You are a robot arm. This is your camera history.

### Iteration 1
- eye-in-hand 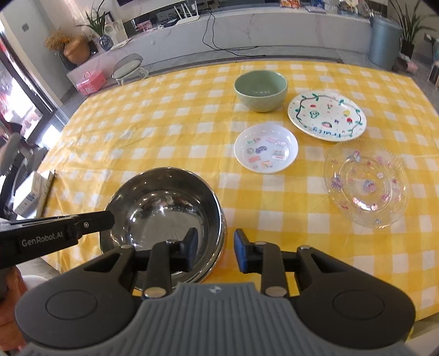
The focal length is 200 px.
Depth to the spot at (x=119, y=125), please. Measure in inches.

18.2 in

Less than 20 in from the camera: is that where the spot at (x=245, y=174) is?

yes


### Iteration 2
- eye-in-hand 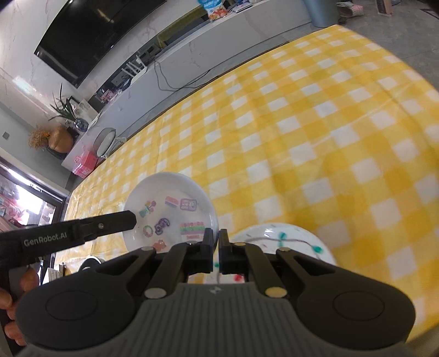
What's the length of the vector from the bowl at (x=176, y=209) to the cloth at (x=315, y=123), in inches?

9.0 in

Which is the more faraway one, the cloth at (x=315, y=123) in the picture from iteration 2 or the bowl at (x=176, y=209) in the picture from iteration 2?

the cloth

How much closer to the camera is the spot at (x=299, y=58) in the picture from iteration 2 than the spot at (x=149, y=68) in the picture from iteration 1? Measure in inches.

49.8 in


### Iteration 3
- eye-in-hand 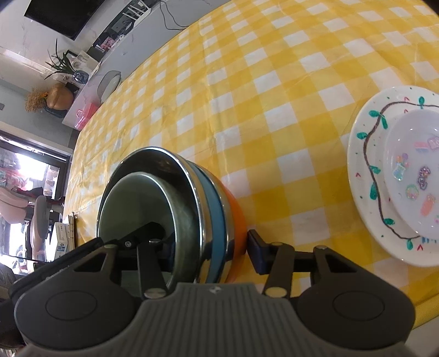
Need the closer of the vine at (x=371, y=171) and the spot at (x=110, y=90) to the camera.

the vine at (x=371, y=171)

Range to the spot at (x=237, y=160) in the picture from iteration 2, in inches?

12.3 in

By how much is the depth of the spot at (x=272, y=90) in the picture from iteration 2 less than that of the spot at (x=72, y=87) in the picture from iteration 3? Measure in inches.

57.0 in

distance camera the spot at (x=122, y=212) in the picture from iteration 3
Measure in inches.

6.0 in

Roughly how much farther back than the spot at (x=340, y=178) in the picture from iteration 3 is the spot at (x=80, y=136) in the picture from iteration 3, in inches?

19.5 in

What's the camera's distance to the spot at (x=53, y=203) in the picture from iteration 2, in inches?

87.9 in

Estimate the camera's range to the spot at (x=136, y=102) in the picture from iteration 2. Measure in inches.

66.4 in

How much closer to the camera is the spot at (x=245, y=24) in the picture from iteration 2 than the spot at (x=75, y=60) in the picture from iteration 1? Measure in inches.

17.2 in

